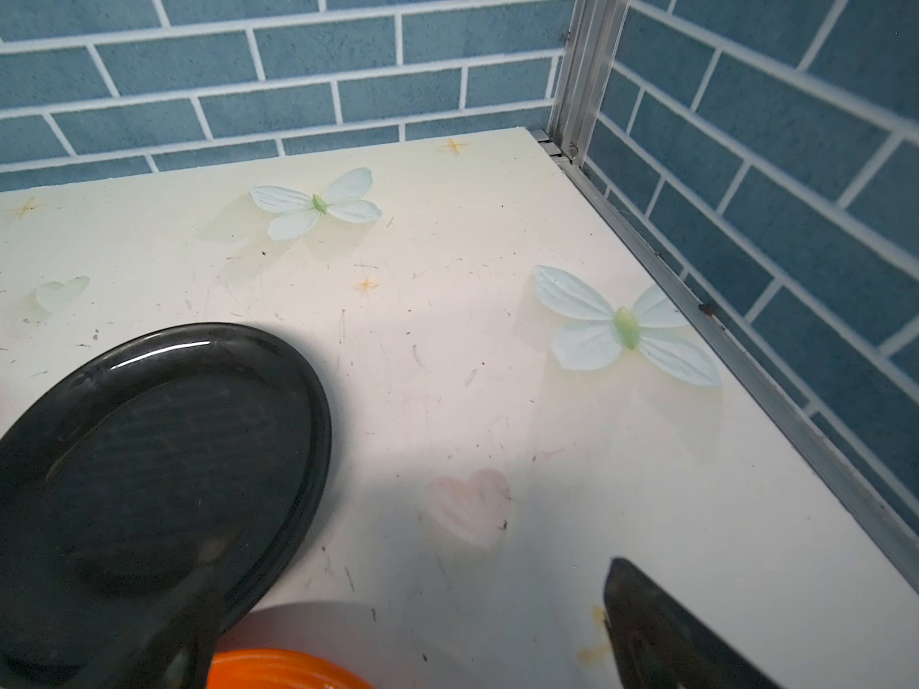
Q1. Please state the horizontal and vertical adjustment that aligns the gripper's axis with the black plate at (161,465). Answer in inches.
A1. left: 4.5, then down: 1.4

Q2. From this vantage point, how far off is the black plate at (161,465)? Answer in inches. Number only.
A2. 7.2

